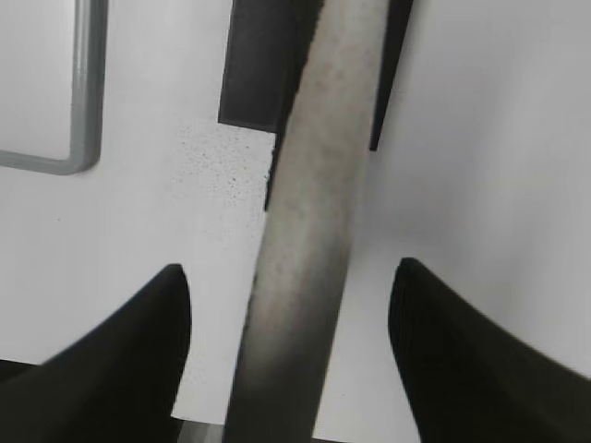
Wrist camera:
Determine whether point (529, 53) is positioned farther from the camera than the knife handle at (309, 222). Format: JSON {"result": true}
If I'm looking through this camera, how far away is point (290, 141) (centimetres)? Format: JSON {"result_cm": 8.3}
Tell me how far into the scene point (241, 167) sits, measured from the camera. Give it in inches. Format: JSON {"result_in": 8.9}
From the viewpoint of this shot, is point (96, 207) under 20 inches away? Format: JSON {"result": true}
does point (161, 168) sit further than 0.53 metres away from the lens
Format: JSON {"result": false}
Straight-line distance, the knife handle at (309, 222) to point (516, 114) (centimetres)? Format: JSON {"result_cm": 17.8}
